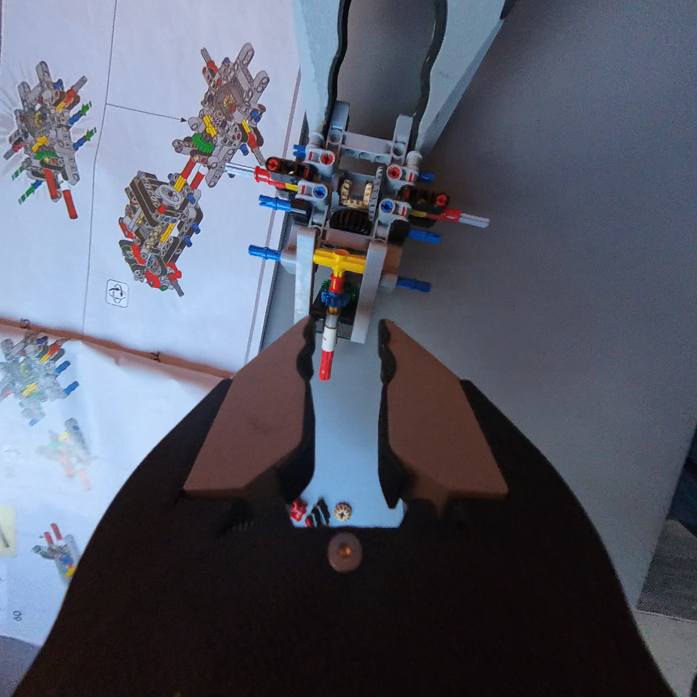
Question: Measure the straight-line distance from the grey table at column 565, row 264 to the grey brick assembly at column 350, row 211. Give it in cm.
Answer: 13.8 cm.

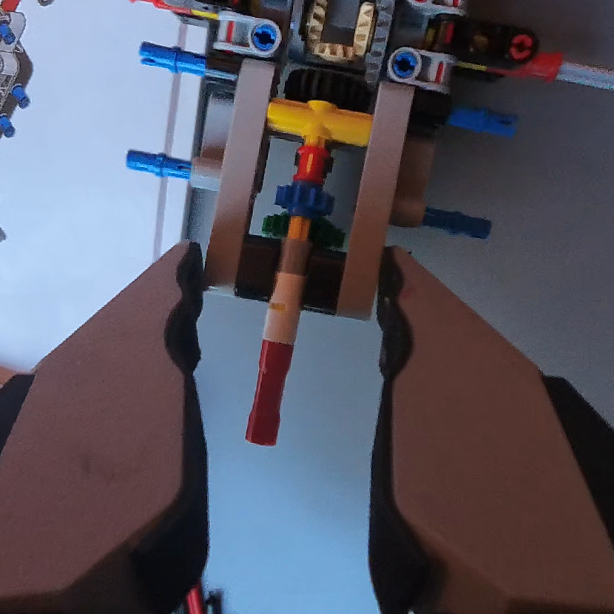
Question: Measure the straight-line distance from the toy-brick model at column 339, row 58 to the red axle at column 266, row 389. Give it in cm.
Answer: 7.9 cm.

